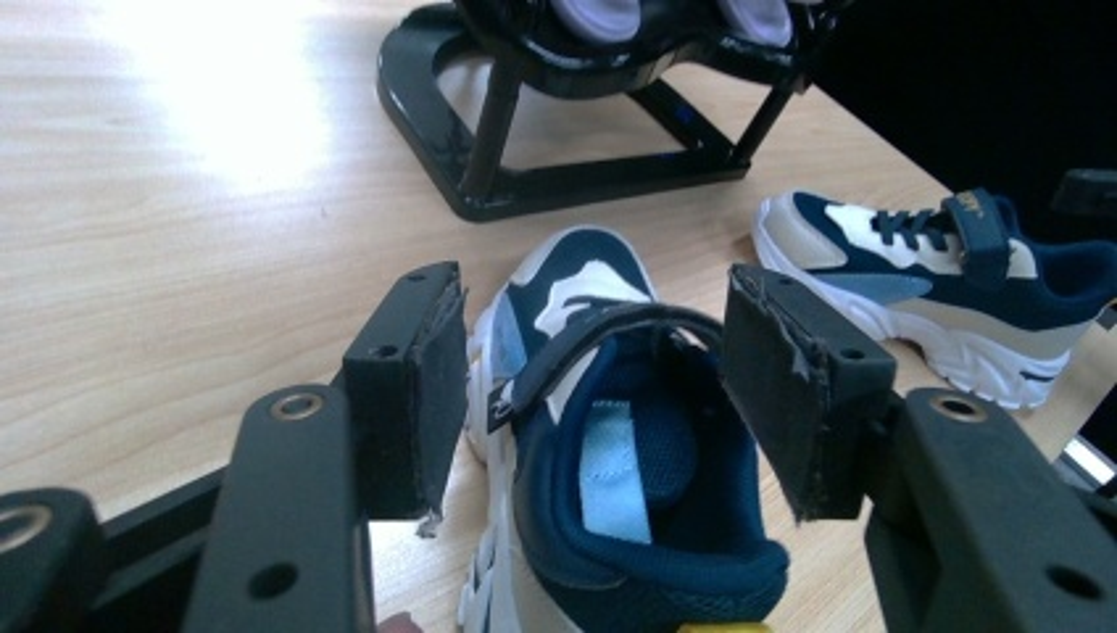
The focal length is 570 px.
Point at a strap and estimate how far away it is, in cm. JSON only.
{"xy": [970, 207], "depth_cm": 33.5}
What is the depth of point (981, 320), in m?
0.346
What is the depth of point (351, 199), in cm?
30.8
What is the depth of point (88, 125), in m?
0.283
